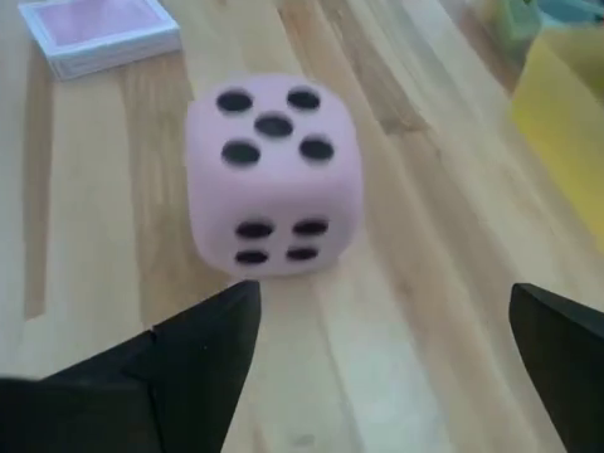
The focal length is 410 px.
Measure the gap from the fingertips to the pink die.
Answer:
From the fingertips, the distance to the pink die comes to 8.9 cm.
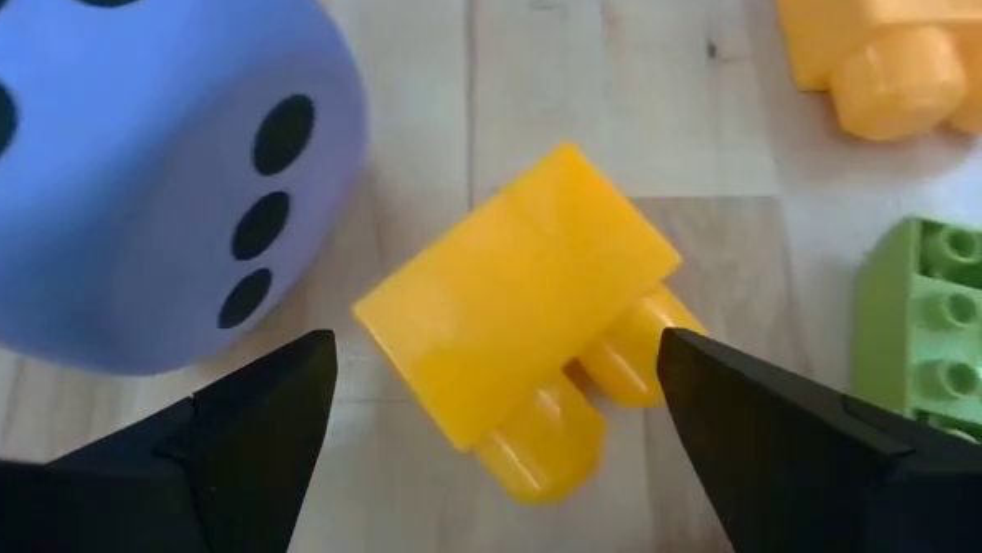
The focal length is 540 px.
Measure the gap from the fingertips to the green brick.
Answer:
From the fingertips, the distance to the green brick comes to 10.0 cm.
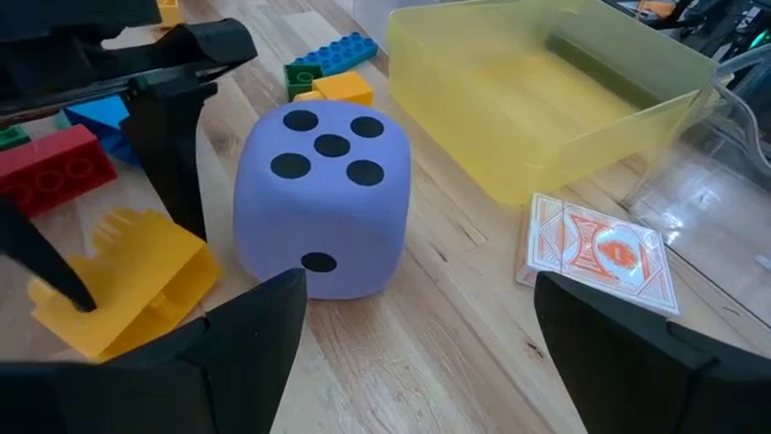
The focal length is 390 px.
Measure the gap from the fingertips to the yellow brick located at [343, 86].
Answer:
From the fingertips, the distance to the yellow brick located at [343, 86] comes to 23.1 cm.
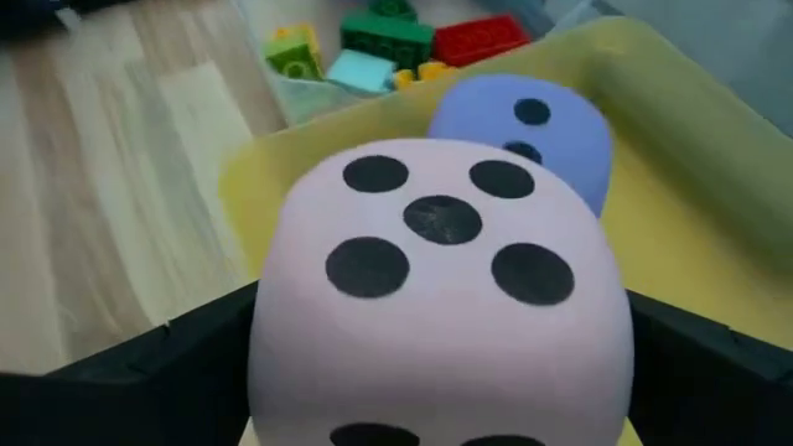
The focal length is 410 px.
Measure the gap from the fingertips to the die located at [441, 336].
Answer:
From the fingertips, the distance to the die located at [441, 336] comes to 4.7 cm.
